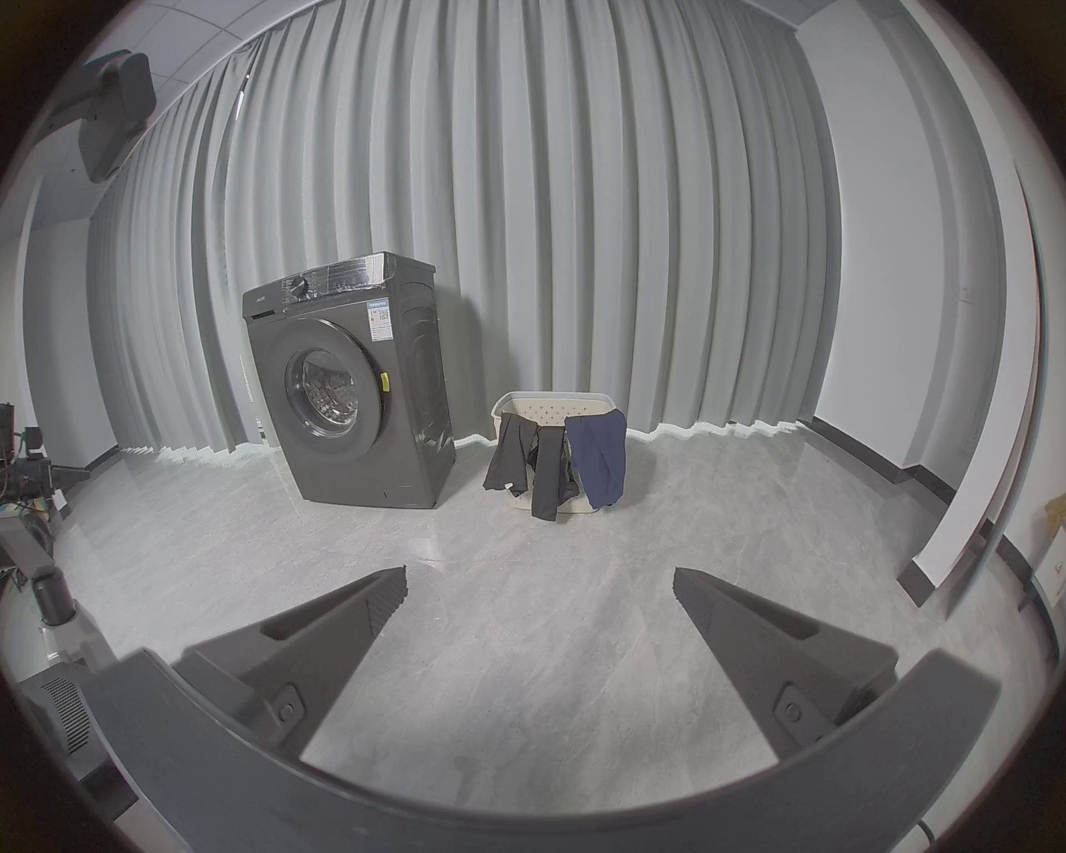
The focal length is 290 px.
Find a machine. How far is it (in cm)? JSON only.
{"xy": [346, 339], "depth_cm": 67.9}
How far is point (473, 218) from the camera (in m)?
1.035
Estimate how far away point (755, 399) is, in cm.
138.9
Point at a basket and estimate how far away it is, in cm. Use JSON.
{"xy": [546, 407], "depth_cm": 105.6}
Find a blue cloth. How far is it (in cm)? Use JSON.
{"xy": [597, 436], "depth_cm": 77.4}
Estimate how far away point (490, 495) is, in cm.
106.1
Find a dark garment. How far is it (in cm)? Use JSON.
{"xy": [516, 442], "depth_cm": 80.7}
